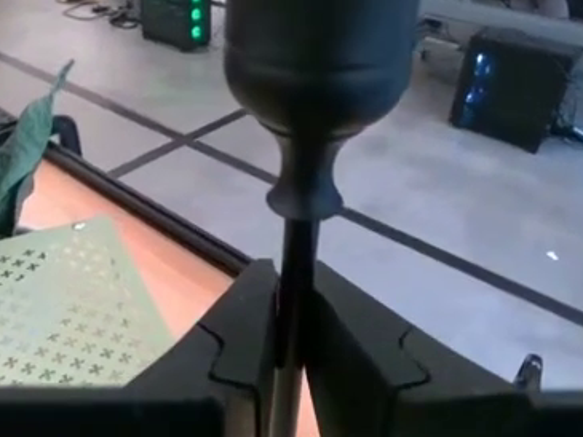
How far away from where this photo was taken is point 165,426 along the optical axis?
0.034m

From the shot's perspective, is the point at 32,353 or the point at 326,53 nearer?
the point at 326,53

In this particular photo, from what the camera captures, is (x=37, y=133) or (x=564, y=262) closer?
(x=37, y=133)

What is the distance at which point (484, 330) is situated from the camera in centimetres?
165.5

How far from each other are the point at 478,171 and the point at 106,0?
3295 millimetres

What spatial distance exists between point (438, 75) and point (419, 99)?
1.381 feet

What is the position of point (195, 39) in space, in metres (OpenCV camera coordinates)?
(-0.646, -1.207, 3.387)

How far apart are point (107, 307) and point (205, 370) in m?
0.261

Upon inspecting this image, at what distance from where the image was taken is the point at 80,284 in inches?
12.35

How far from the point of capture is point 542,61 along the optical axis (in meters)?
2.456

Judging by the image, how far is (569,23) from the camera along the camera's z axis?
8.251 ft

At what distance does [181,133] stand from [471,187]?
1.349m

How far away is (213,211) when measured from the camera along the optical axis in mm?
1995

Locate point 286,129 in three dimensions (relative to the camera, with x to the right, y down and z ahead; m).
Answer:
(-0.001, -0.014, 0.082)

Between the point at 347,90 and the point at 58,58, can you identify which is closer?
the point at 347,90

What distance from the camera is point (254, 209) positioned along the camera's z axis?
202.9 cm

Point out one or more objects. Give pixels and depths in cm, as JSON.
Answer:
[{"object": "black holder", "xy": [329, 7], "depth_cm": 7.1}]

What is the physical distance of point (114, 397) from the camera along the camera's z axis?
0.114 feet
